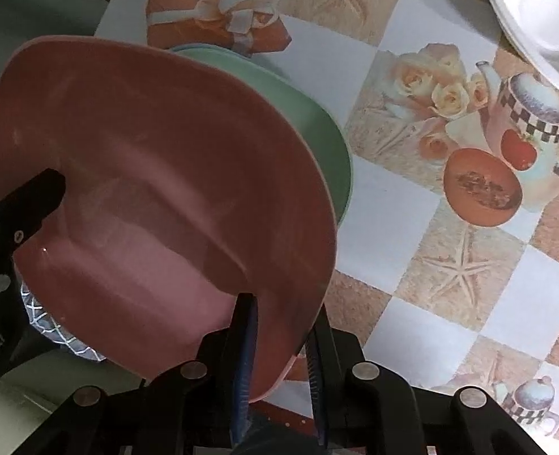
is the surface at [273, 298] closer than 90 millimetres to the camera
(Y/N)
=> N
how far between the surface at [286, 197] and the surface at [302, 74]
=> Best guess: 93 millimetres.
how far away is the surface at [237, 133] from the camera in this shot
=> Its depth is about 99 millimetres.
The surface at [273, 298] and the surface at [215, 357]: distance?
=> My estimate is 40 millimetres.
From this vantage point, how far off is the surface at [302, 74]?
=> Roughly 167 millimetres from the viewpoint.
Please report how much more distance separates the camera from the surface at [435, 341] than from the surface at [215, 357].
=> That's about 98 millimetres.
How far is the surface at [286, 197] from me, looking through this camera?
=> The surface at [286, 197] sits about 106 millimetres away.
